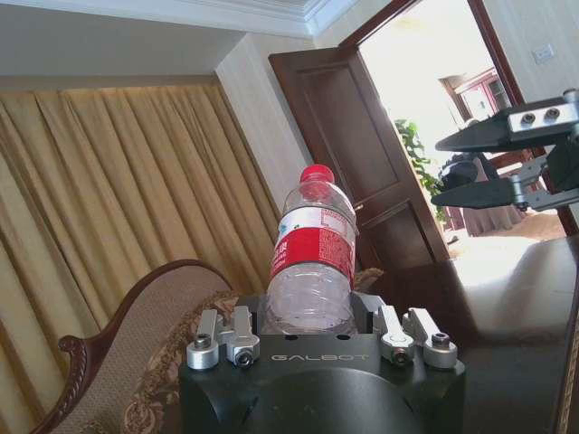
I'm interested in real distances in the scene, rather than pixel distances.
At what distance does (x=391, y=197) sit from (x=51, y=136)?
7.141 ft

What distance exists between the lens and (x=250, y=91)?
7.935ft

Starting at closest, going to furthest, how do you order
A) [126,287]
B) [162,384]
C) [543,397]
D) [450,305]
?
[543,397], [450,305], [162,384], [126,287]

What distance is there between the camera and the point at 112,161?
7.577 ft

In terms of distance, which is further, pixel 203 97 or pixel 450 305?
pixel 203 97

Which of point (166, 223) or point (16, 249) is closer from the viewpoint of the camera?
point (16, 249)

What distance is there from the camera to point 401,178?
2.55 m

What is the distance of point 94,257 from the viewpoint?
208.0 centimetres

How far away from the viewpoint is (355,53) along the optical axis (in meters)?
2.57

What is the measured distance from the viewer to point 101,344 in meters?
1.52

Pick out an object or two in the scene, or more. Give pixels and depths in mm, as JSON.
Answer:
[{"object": "bottle", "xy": [313, 258], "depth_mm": 211}]

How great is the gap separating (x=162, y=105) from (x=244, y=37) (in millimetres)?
830

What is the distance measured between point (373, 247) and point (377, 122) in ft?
3.03

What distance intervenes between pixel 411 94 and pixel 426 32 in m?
0.47

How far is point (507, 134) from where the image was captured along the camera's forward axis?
176mm

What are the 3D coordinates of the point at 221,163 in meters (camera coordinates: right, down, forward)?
(-0.562, -0.471, 2.892)

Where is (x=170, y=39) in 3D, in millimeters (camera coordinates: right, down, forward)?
(-685, -1039, 2023)

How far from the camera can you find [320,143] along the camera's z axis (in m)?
2.24
